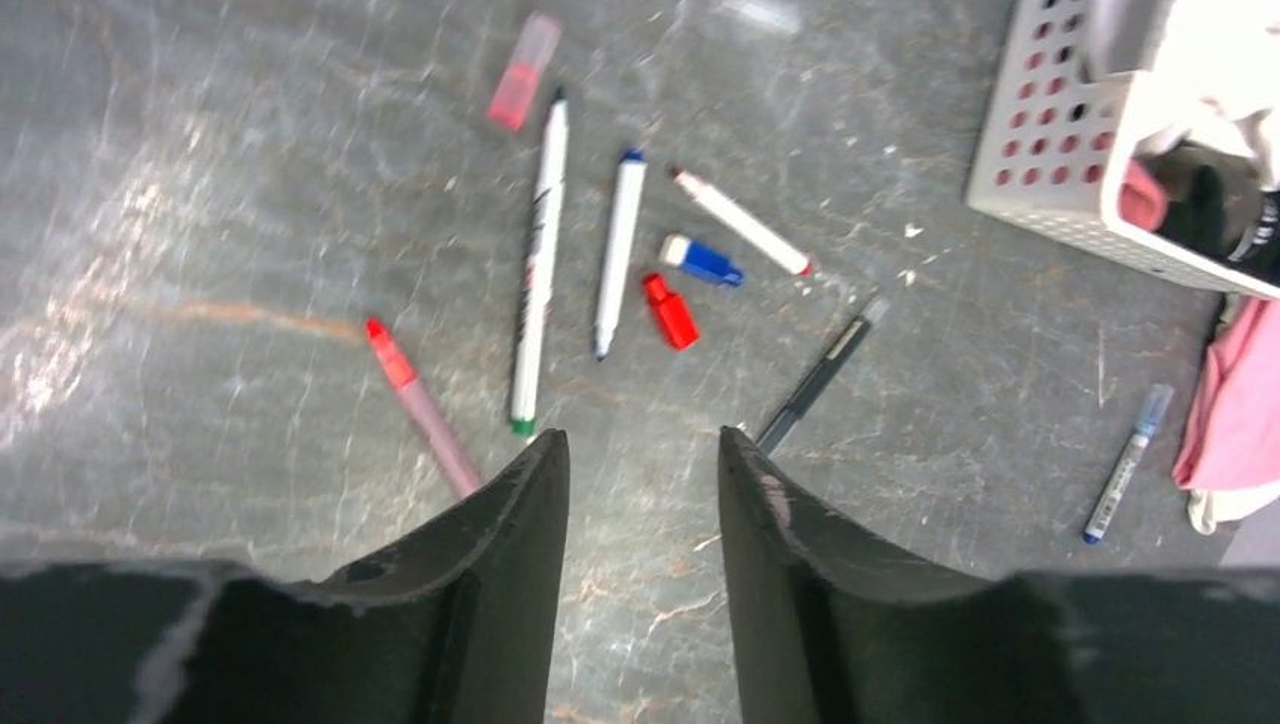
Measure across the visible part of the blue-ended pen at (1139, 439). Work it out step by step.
True span: about 13.7 cm
Edge pixels: (1091, 543), (1166, 384)
Span in pixels = sqrt((1166 - 1091)^2 + (543 - 384)^2) = 176 px
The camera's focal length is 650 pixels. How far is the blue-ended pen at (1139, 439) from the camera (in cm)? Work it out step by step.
Depth = focal length * true span / span in pixels = 650 * 13.7 / 176 = 50.6 cm
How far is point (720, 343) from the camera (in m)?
0.307
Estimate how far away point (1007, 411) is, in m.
0.424
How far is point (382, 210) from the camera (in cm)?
22.7
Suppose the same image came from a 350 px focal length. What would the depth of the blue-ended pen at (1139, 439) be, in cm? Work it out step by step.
Depth = focal length * true span / span in pixels = 350 * 13.7 / 176 = 27.2 cm
